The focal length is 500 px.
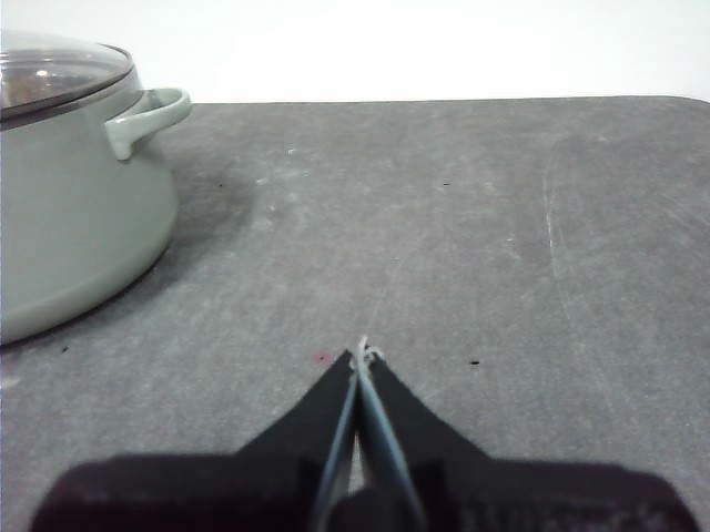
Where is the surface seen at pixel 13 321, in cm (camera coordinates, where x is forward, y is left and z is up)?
(28.0, 19.5, -3.2)

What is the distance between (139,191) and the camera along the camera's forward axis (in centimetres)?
32.2

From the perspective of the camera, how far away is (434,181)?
48.8 cm

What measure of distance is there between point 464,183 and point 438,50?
0.279m

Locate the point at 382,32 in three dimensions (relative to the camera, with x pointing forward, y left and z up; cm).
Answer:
(66.1, -2.4, 30.6)

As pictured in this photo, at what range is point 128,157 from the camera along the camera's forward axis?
0.999 feet

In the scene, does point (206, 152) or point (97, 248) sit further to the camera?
point (206, 152)

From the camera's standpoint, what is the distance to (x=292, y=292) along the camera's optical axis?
13.63 inches

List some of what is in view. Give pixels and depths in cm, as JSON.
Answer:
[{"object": "pot", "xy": [67, 222], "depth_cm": 28.0}]

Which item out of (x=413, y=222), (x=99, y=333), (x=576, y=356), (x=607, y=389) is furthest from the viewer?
(x=413, y=222)

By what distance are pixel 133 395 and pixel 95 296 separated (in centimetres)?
7.4

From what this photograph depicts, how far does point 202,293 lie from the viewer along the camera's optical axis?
0.348m

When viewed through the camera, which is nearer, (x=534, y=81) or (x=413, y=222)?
(x=413, y=222)

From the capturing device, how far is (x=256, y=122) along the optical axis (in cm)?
65.3

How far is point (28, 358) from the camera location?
0.299 metres

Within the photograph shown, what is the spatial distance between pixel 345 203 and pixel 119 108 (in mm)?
207

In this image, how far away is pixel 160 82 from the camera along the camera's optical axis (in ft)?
2.340

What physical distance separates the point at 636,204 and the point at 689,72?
0.363 meters
